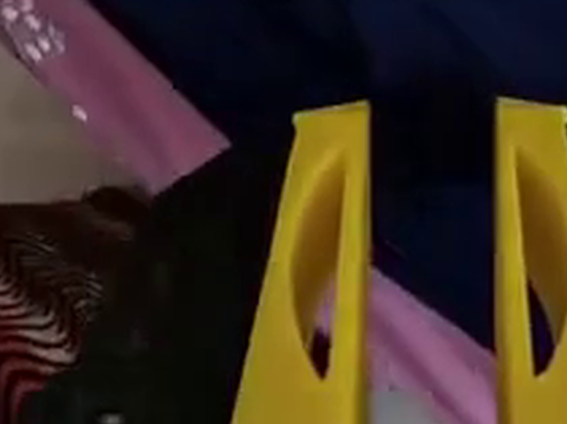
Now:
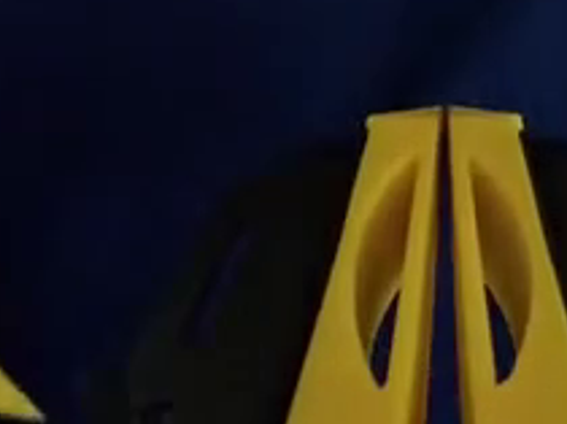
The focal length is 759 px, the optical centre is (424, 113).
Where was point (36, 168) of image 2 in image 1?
out of view
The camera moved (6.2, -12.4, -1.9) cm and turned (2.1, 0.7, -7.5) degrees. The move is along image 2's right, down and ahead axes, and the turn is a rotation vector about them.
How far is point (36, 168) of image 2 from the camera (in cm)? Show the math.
Same point in image 1: out of view, so can't triangulate
Estimated depth ≈ 20.5 cm
